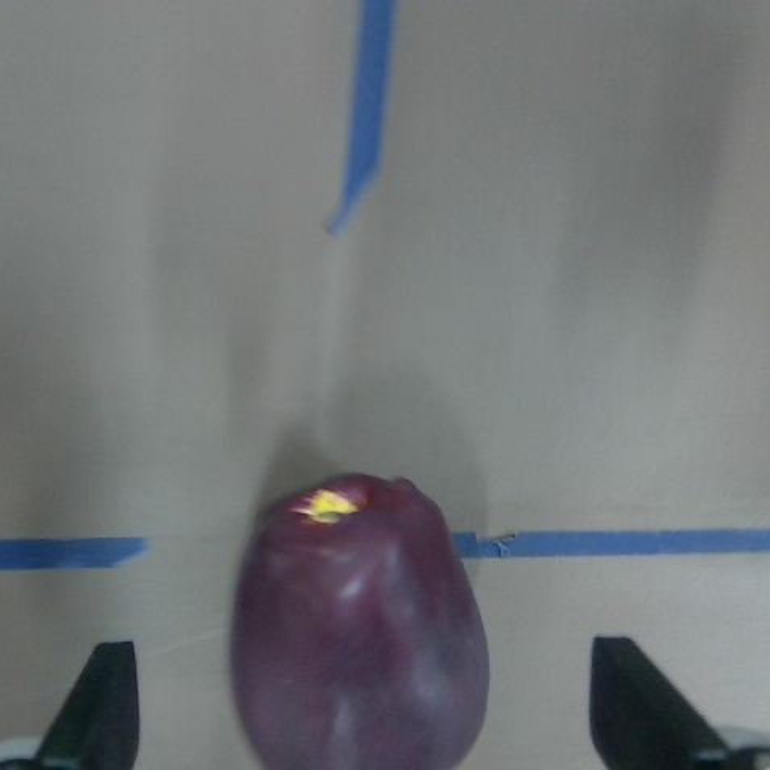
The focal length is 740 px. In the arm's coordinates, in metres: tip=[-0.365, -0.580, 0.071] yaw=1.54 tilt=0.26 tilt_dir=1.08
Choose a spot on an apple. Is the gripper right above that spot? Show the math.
Apple: at (361, 644)
Where the gripper would land: (332, 606)
Offset right in the picture ≈ 0.006 m
Offset up in the picture ≈ -0.009 m
Picture right, in the arm's axes = (cos(yaw), sin(yaw)) = (cos(1.54), sin(1.54)) = (0.031, 1.000)
Picture up, in the arm's axes = (-sin(yaw), cos(yaw)) = (-1.000, 0.031)
Move = offset right × picture right + offset up × picture up = 0.006 × (0.031, 1.000) + (-0.009) × (-1.000, 0.031) = (0.009, 0.006) m
Target = tip + move = (-0.365, -0.580) + (0.009, 0.006) = (-0.356, -0.574) m
Distance to move = √(0.009² + 0.006²) = 0.011 m
Lined up (within 0.02 m)? 0.011 < 0.02, so yes
